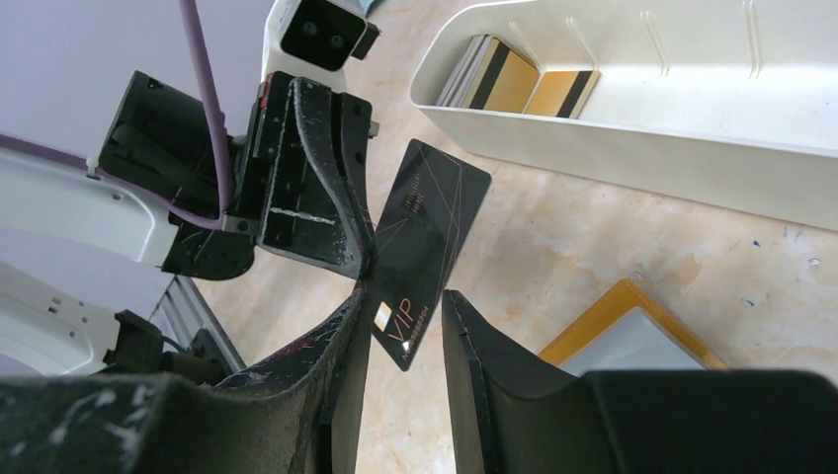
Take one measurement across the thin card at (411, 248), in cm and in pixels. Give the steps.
True span ~ 8.3 cm
Endpoints: (374, 334), (452, 157)
Span in the image = sqrt((452 - 374)**2 + (334 - 157)**2) = 193 px
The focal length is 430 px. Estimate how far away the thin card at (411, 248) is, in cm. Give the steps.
Distance = focal length * true span / span in the image = 430 * 8.3 / 193 = 18.5 cm
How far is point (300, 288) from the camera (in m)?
0.499
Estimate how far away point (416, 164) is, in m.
0.182
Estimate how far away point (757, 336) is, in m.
0.218
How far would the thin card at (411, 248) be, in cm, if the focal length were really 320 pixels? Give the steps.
Distance = focal length * true span / span in the image = 320 * 8.3 / 193 = 13.8 cm
